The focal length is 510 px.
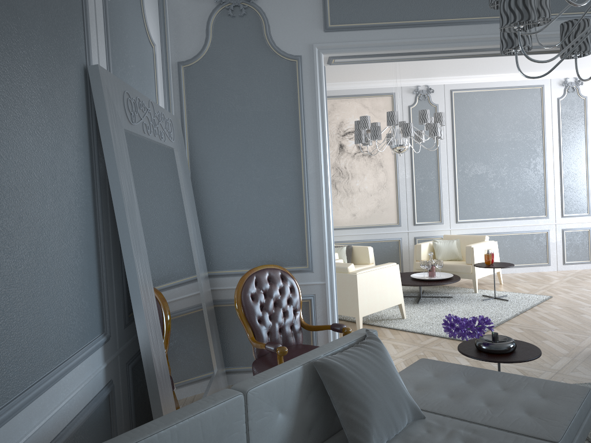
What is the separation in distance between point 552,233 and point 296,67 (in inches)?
209

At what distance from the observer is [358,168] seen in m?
7.06

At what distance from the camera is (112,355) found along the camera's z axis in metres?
2.03

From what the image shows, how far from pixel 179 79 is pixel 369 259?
3.77 metres

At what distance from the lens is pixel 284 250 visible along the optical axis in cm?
344

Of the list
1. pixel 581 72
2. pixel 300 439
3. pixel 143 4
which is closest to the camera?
pixel 300 439

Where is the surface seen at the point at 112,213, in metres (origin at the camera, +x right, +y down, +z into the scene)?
(-0.76, 0.00, 2.11)

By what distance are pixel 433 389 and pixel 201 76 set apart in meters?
2.37

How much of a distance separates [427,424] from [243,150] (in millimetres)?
2090

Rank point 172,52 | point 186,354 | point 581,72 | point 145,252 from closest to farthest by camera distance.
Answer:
point 145,252 < point 186,354 < point 172,52 < point 581,72

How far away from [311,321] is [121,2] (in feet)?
7.27

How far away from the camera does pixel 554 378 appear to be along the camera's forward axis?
3.29 metres

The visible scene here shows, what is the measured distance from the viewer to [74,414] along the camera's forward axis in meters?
1.67

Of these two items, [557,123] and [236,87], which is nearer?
[236,87]

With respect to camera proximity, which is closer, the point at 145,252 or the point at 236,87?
the point at 145,252

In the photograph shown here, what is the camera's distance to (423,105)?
7.04 meters

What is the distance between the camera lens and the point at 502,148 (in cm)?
707

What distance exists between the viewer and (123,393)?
7.00ft

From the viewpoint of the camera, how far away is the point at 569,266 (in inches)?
281

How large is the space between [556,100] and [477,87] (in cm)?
111

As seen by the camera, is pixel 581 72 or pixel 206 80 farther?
pixel 581 72

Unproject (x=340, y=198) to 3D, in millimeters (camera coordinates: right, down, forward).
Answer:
(618, -200, 7072)

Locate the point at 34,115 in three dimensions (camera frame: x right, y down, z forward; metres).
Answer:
(-0.77, -0.29, 1.51)
